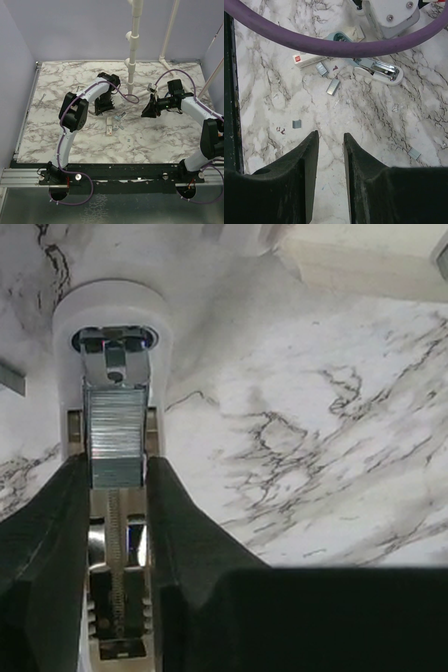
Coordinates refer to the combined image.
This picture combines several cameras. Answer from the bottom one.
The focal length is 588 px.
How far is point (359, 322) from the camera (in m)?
0.148
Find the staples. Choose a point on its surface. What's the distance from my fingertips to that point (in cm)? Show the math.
Where the fingertips would meet: pixel (118, 470), depth: about 14.9 cm
Staples: pixel (114, 436), depth: about 14.3 cm
Forward = object depth - fingertip depth = 14.3 - 14.9 = -0.6 cm
Right of the fingertips: about -0.1 cm
Down from the fingertips: about -0.9 cm
Straight-line distance = sqrt(forward^2 + right^2 + down^2) = sqrt((-0.6)^2 + (-0.1)^2 + (-0.9)^2) = 1.1 cm
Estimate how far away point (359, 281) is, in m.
0.119
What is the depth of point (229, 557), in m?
0.083
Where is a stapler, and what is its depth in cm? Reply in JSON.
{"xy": [110, 328], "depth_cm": 13.3}
